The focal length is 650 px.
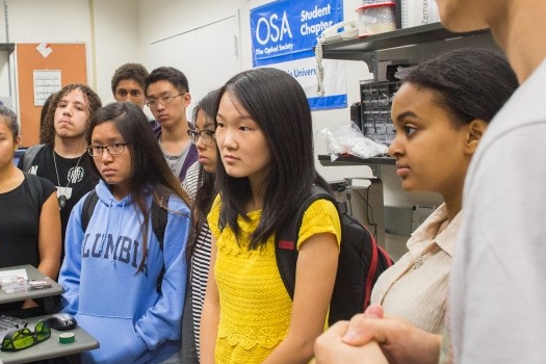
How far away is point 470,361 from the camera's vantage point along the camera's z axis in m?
0.39

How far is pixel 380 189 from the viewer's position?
9.77 ft

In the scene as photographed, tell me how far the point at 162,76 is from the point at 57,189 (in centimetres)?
80

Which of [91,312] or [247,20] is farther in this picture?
[247,20]

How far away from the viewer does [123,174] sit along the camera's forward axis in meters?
2.03

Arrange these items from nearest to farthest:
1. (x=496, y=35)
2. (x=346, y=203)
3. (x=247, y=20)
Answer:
(x=496, y=35)
(x=346, y=203)
(x=247, y=20)

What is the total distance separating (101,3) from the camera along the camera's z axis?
5803 mm

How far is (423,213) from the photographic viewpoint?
2652 millimetres

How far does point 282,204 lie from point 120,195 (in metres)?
0.75

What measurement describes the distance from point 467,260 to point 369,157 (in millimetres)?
2198

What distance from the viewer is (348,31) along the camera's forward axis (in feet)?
8.81

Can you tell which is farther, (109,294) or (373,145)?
(373,145)

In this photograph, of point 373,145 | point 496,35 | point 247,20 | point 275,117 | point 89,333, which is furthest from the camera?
point 247,20

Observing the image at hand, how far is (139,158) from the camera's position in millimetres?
2048

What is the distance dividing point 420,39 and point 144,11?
12.6ft

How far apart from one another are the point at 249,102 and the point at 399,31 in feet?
3.44

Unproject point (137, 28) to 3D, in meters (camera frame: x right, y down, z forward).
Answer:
(-1.28, -1.45, 5.95)

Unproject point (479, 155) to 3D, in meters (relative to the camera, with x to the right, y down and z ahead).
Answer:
(0.13, -0.02, 0.43)

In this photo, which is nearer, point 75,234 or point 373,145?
point 75,234

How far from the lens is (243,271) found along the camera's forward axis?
1.57 meters

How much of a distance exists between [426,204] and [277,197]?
1218mm

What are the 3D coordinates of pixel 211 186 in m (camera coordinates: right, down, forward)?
(-0.20, 0.01, 2.05)

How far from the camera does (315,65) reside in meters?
3.64
